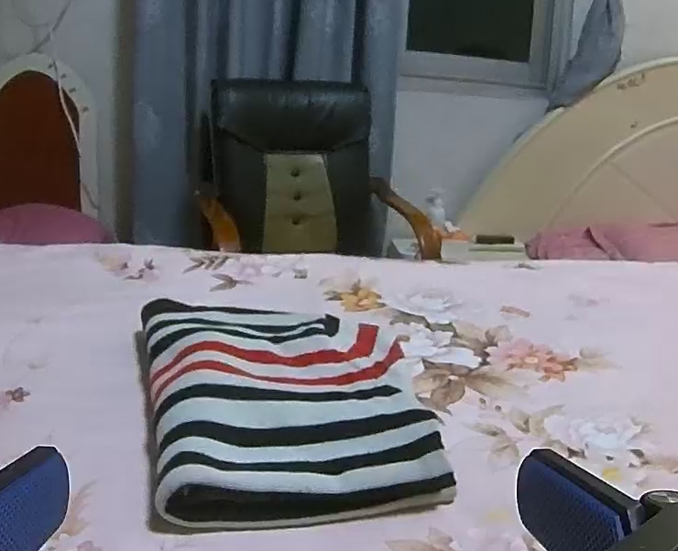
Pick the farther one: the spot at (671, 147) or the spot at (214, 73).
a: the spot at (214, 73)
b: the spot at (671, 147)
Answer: b
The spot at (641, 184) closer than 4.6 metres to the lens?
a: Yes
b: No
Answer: a
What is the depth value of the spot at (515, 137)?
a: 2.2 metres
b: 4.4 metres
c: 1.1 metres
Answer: a
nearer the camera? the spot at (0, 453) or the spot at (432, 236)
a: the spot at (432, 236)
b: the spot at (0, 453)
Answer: b
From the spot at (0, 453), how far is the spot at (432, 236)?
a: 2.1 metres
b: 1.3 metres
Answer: b
